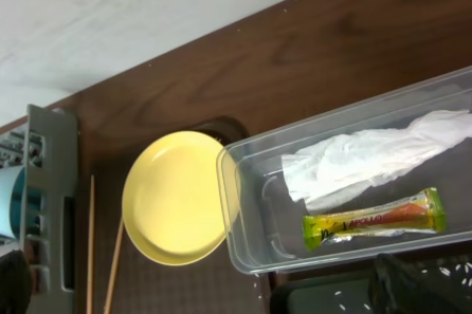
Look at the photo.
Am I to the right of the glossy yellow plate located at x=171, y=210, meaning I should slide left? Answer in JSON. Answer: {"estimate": true}
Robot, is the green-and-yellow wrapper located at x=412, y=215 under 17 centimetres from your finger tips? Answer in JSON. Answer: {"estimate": false}
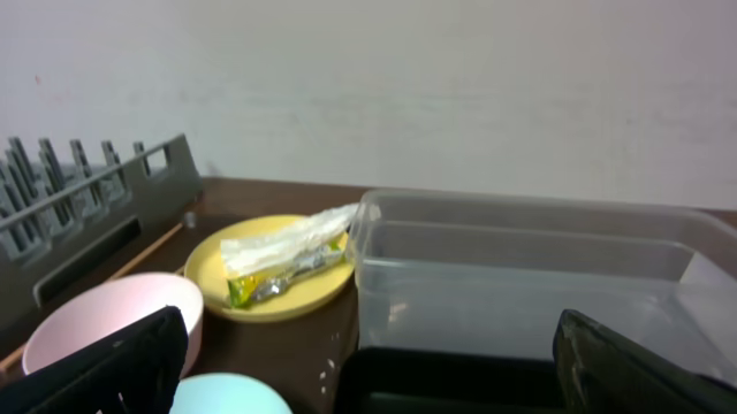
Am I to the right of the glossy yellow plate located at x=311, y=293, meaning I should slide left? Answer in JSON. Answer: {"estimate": true}
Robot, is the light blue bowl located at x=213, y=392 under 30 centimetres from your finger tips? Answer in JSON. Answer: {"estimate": true}
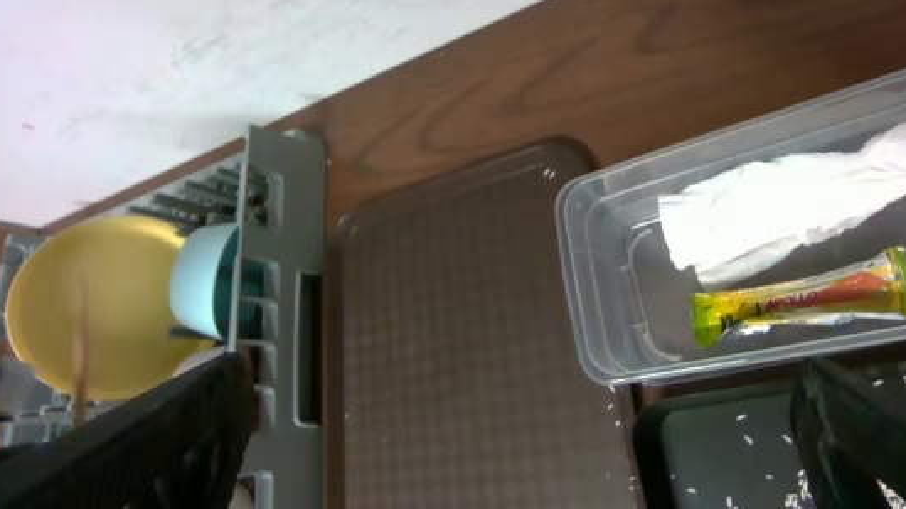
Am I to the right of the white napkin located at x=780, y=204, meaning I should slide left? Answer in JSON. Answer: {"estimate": false}
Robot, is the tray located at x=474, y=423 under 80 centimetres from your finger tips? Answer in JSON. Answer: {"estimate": true}
